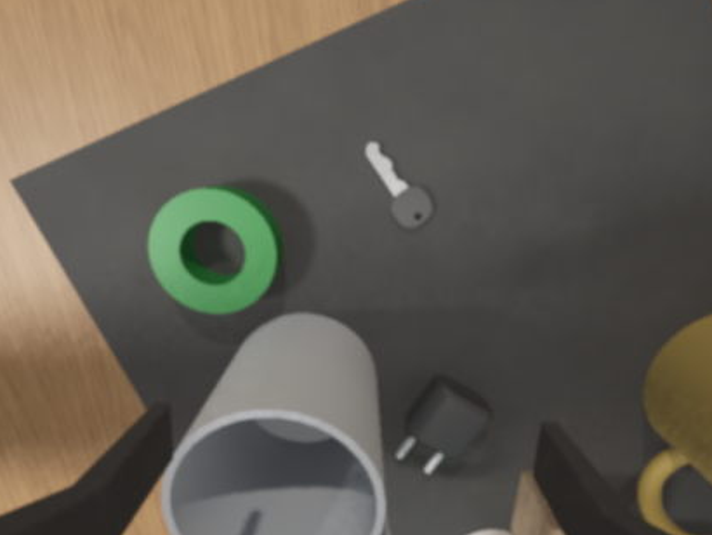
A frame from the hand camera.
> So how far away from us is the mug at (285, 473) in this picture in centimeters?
22.2 centimeters.
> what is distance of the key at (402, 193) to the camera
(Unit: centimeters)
21.4 centimeters.
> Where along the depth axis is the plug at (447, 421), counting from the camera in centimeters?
22.3 centimeters.
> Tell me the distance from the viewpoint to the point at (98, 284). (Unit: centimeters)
23.0 centimeters.
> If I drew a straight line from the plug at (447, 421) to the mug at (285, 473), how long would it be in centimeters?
8.8 centimeters.
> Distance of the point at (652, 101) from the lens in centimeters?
20.5 centimeters.
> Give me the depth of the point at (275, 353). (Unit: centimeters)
18.7 centimeters.
